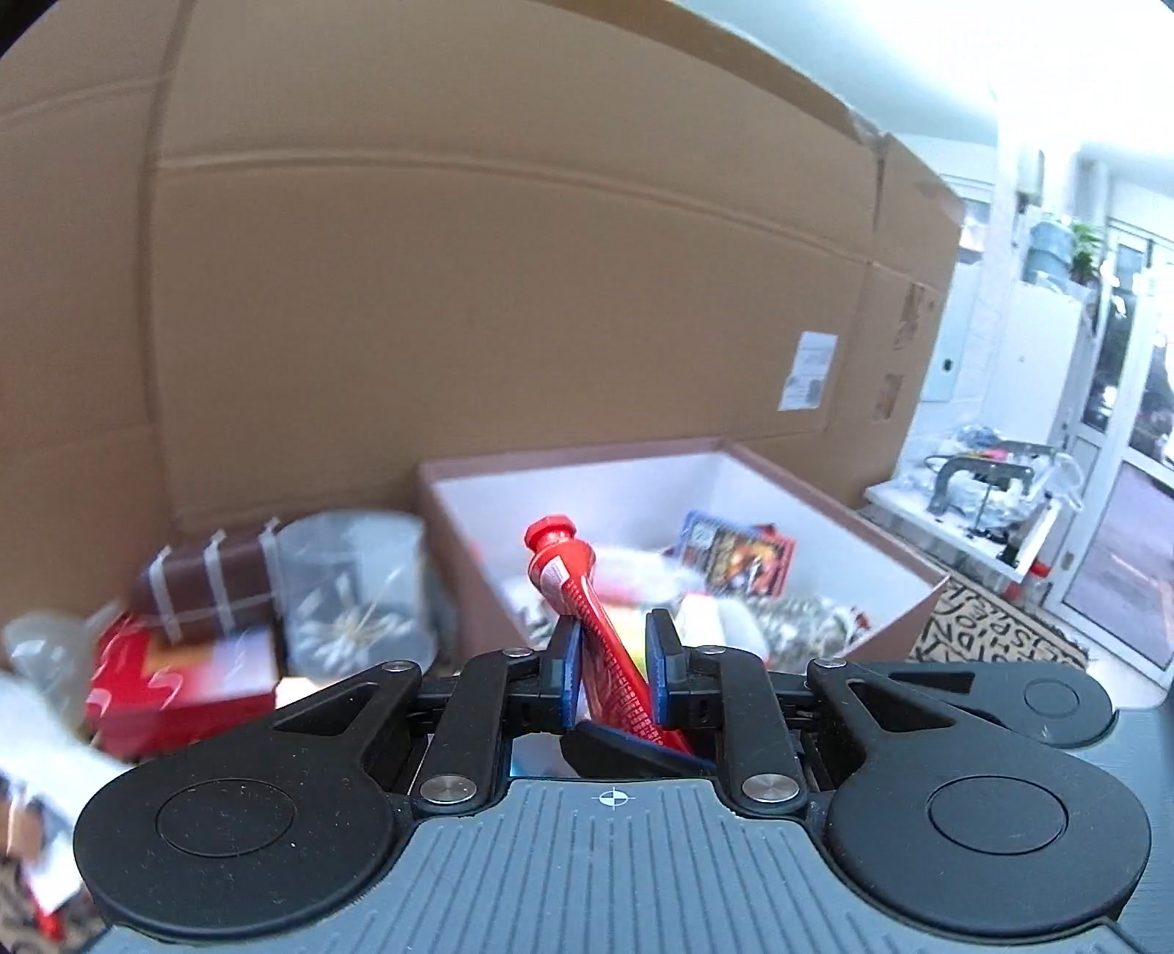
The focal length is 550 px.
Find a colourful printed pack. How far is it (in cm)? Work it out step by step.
Location: (734, 551)
Opposite edges: (675, 547), (789, 567)
Size in the image = sqrt((789 - 675)**2 + (567 - 547)**2) = 116 px
Physical size ~ 9.4 cm
Depth = focal length * physical size / size in the image = 550 * 9.4 / 116 = 44.6 cm
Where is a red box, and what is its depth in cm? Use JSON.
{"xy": [177, 682], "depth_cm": 24.4}
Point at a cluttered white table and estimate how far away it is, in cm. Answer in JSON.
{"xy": [976, 477], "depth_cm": 74.2}
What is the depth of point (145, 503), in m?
0.26
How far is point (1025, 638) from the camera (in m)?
0.49
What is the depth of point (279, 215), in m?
0.24
